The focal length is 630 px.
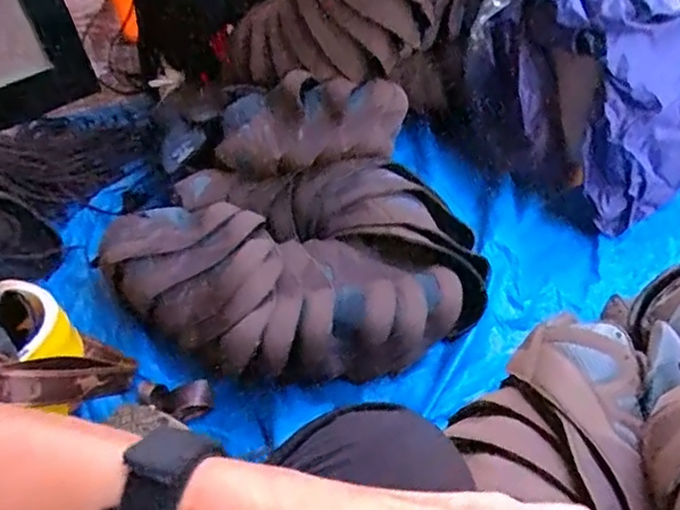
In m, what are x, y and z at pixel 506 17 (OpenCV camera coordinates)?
(0.258, -0.367, 0.981)

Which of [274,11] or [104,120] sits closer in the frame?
[274,11]

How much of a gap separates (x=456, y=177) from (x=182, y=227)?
51.0 cm

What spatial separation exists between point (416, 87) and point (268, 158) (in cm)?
37.8

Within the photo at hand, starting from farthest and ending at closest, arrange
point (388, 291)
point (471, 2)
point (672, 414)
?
1. point (471, 2)
2. point (388, 291)
3. point (672, 414)

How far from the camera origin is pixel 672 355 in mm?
458

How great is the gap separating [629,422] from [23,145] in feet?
3.286

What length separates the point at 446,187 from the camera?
1.122 meters

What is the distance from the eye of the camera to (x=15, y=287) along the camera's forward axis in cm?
75.9

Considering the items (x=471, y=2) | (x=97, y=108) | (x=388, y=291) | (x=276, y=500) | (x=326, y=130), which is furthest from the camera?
(x=97, y=108)

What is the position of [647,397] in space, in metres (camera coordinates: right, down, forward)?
(0.218, 0.101, 0.450)

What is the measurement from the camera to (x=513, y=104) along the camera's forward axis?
3.340 feet

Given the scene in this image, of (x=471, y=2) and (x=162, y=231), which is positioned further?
(x=471, y=2)

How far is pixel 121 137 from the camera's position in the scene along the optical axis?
114.3 cm

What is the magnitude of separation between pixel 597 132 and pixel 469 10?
307 mm

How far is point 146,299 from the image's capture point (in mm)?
831

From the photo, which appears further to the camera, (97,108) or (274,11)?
(97,108)

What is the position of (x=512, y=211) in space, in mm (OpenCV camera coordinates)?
(277, -70, 1019)

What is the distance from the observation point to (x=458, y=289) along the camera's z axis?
81.4 centimetres

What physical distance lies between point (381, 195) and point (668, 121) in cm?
40.7

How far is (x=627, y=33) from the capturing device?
2.752ft

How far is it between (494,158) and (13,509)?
37.46 inches

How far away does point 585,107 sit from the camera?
3.040ft
